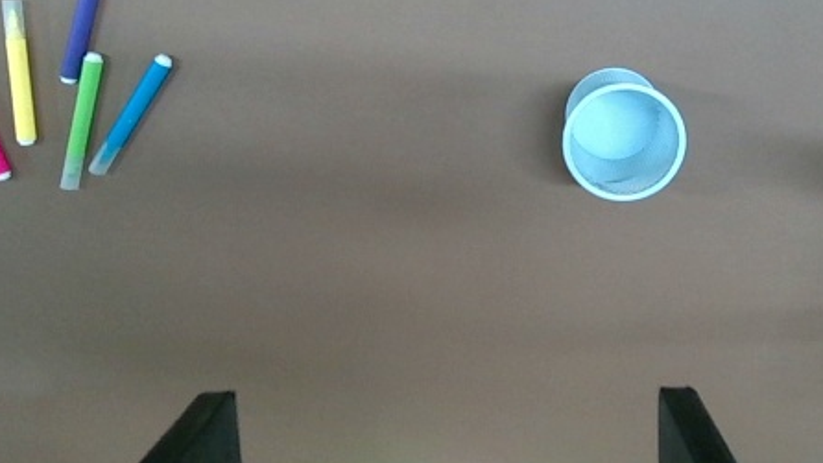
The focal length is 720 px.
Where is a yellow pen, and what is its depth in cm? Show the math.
Position in the image: (10, 10)
Opposite edges: (11, 1), (27, 144)
Size in the image = √((27 - 11)² + (144 - 1)²) = 144 px
Physical size ≈ 12.8 cm
Depth = focal length × physical size / size in the image = 720 × 12.8 / 144 = 64.0 cm
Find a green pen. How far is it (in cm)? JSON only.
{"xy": [93, 65], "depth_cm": 62.8}
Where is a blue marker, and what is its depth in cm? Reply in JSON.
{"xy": [157, 71], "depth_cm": 62.5}
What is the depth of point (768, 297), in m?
0.643
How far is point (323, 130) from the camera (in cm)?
63.8
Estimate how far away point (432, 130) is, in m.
0.631
